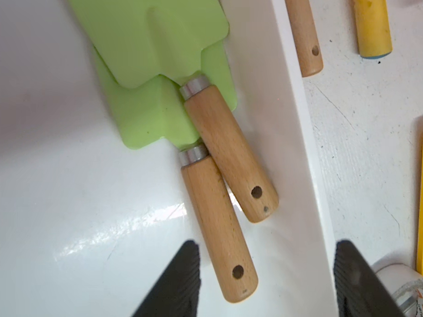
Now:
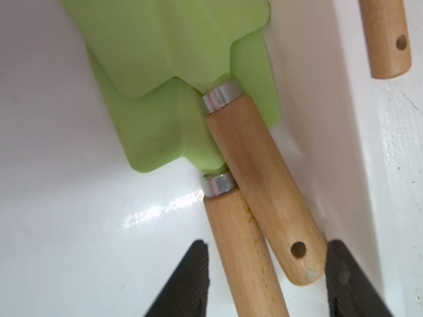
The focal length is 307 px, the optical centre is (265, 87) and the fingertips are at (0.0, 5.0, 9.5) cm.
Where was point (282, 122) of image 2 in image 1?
[240, 109]
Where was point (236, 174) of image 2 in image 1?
[209, 142]
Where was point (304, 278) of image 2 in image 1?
[261, 214]
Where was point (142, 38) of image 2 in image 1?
[137, 45]
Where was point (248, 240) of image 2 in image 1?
[218, 195]
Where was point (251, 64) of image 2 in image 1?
[216, 65]
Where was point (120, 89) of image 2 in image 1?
[119, 81]
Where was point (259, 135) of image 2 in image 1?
[225, 112]
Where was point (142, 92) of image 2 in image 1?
[136, 84]
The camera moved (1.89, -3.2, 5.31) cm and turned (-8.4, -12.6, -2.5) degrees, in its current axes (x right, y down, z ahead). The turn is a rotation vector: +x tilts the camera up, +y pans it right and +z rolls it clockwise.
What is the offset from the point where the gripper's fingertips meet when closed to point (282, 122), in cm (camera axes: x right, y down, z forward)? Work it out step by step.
Match in image 1: (240, 109)
Lens distortion: small
Without the rotation = (240, 109) rotated by (8.4, 12.6, 2.5) degrees = (308, 64)
Shift in y = 64 - 122 = -58 px
Pixels from centre = 64 - 87 = -23 px
Depth = (focal length * move down - pixels from centre * move ahead) / shift = (307 * (-3.2) - (-23) * 5.31) / (-58) = (-982.4 - (-122.13)) / (-58) = -860.27 / (-58) = 14.8 cm
Right of the camera = (x - centre x) * depth / focal length = (282 - 265) * 14.8 / 307 = 0.8 cm
Down from the camera = (y - centre y) * depth / focal length = (122 - 87) * 14.8 / 307 = 1.7 cm
From the fingertips = (right, down, depth) - fingertips = (0.8, 1.7, 14.8) - (0.0, 5.0, 9.5) = (0.8, -3.3, 5.3) cm
Between the fingers? no
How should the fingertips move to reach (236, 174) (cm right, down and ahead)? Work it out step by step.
Match in image 1: (209, 142)
Lens distortion: small
Without the rotation = (209, 142) rotated by (8.4, 12.6, 2.5) degrees = (276, 95)
Shift in y = 95 - 174 = -79 px
Pixels from centre = 95 - 87 = 8 px
Depth = (focal length * move down - pixels from centre * move ahead) / shift = (307 * (-3.2) - 8 * 5.31) / (-79) = (-982.4 - 42.48) / (-79) = -1024.88 / (-79) = 13.0 cm
Right of the camera ~ -1.2 cm
Down from the camera ~ 3.4 cm
From the fingertips = (right, down, depth) - fingertips = (-1.2, 3.4, 13.0) - (0.0, 5.0, 9.5) = (-1.2, -1.6, 3.5) cm
Between the fingers? no
